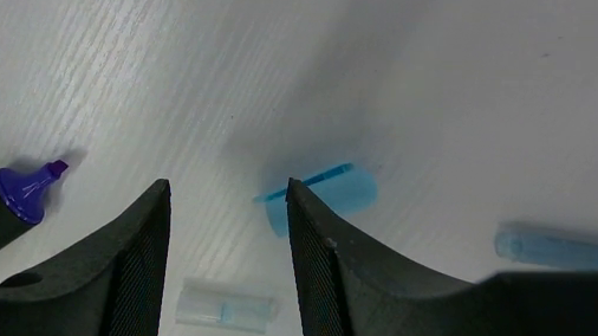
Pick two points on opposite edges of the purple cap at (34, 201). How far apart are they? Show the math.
True size ≈ 2.1 cm
Edge pixels: (30, 172), (38, 223)
Size in pixels = √((38 - 30)² + (223 - 172)²) = 52 px
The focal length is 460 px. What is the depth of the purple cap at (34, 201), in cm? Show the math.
Depth = focal length × true size / size in pixels = 460 × 2.1 / 52 = 18.6 cm
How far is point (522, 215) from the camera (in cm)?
17.9
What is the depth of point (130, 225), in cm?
10.5
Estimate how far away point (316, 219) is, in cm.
10.9
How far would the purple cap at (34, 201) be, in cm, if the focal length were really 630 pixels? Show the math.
Depth = focal length × true size / size in pixels = 630 × 2.1 / 52 = 25.4 cm
